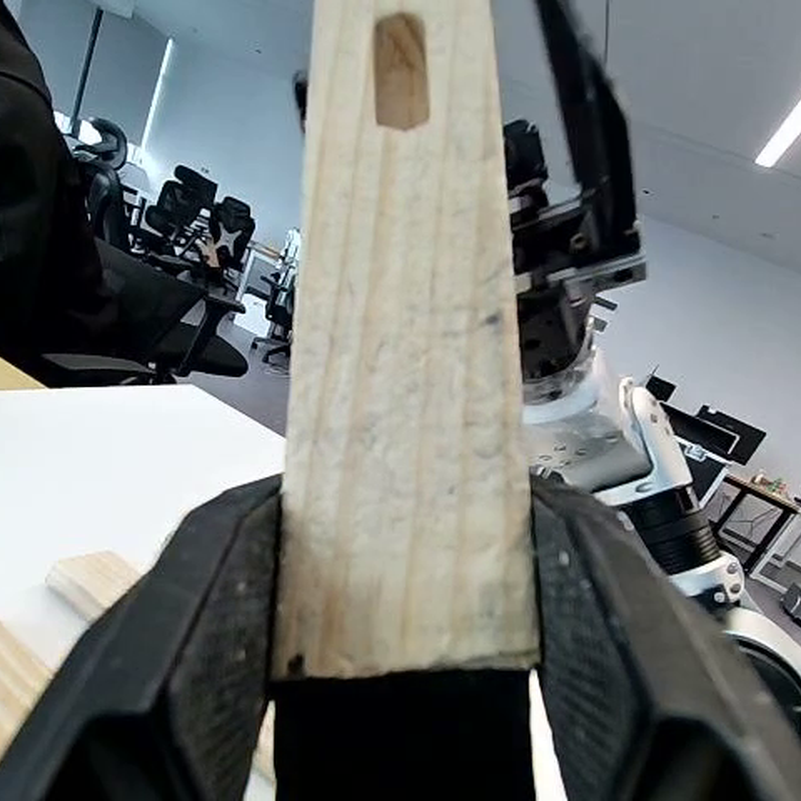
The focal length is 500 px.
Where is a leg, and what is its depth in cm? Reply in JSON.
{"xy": [404, 367], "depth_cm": 8.5}
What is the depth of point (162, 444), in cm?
53.8
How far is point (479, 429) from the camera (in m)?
0.08
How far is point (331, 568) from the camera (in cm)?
7.9
